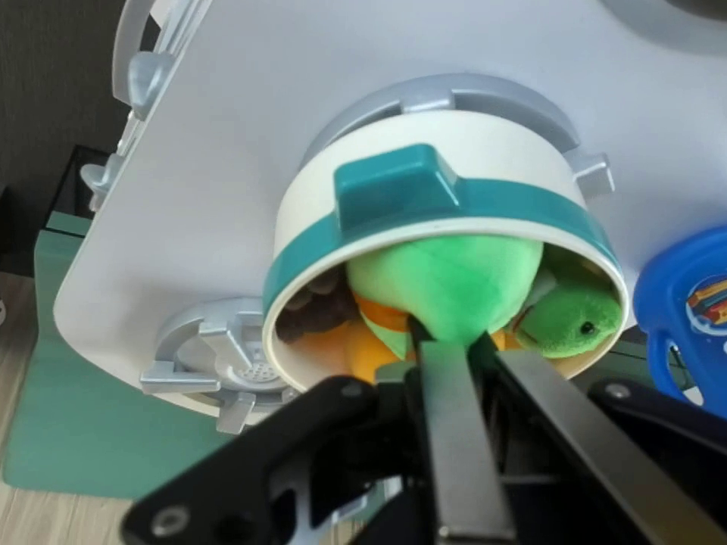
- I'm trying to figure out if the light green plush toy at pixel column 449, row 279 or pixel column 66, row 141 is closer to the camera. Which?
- the light green plush toy at pixel column 449, row 279
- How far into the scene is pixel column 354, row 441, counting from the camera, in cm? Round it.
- 12 cm
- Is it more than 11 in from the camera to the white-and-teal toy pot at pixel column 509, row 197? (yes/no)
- no
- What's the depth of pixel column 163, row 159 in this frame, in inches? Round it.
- 9 in
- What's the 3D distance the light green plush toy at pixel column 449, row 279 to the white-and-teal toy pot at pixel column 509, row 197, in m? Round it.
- 0.03 m
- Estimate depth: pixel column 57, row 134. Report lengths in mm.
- 1574 mm
